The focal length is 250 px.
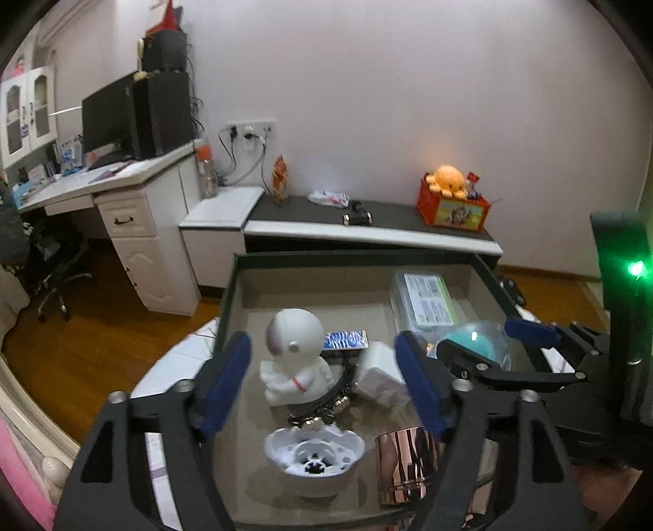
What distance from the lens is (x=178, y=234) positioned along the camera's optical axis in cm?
96.3

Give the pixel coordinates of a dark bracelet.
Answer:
(326, 404)

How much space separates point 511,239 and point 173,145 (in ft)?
6.578

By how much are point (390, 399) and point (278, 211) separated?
3.339 feet

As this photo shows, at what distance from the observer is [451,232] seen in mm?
1050

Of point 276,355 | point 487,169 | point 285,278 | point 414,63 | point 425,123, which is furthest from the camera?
point 487,169

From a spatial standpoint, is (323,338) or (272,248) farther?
(272,248)

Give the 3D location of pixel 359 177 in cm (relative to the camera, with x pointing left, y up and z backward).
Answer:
(-19.5, 45.3, -118.7)

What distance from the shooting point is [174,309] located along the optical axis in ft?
3.568

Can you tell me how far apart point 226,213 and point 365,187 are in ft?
2.257

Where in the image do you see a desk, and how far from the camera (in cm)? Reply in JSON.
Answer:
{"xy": [122, 179], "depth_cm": 64.5}

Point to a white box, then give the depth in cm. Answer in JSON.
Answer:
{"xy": [379, 376], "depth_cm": 16.5}

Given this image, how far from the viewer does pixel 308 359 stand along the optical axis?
16.3cm

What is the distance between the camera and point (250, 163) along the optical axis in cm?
115.1

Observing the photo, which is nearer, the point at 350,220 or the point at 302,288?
the point at 302,288

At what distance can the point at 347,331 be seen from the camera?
245 millimetres

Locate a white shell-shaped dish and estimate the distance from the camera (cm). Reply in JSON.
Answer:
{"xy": [314, 449], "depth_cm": 11.9}

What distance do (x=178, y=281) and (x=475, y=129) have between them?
63.70 inches

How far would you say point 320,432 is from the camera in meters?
0.130

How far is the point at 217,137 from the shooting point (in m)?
1.059

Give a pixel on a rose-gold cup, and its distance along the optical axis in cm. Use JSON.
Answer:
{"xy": [403, 461], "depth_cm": 11.6}

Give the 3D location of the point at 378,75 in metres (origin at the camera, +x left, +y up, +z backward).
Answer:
(-0.259, 0.864, -0.860)
